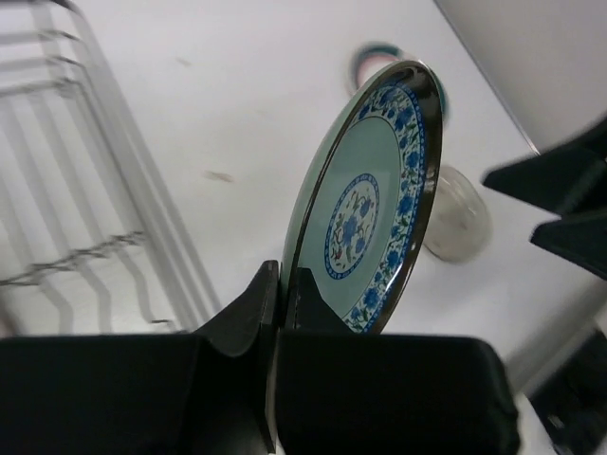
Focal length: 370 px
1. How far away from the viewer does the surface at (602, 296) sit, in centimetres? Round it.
62
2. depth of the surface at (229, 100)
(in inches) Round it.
19
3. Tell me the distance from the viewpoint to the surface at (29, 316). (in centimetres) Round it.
34
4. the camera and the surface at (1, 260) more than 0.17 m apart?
yes
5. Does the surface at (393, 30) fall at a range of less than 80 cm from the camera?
yes
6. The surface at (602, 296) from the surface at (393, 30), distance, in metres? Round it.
0.57
